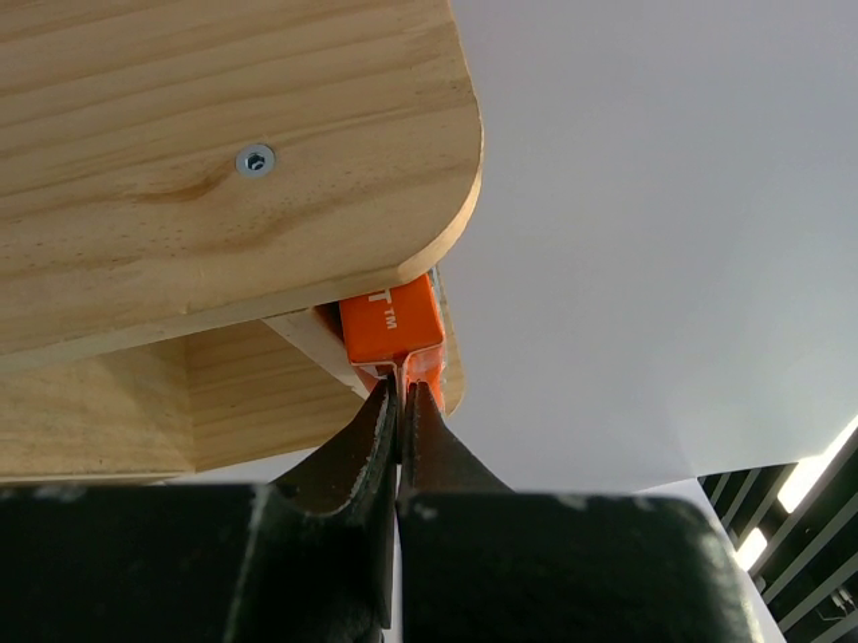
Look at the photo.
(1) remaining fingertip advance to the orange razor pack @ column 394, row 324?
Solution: 0.7 centimeters or so.
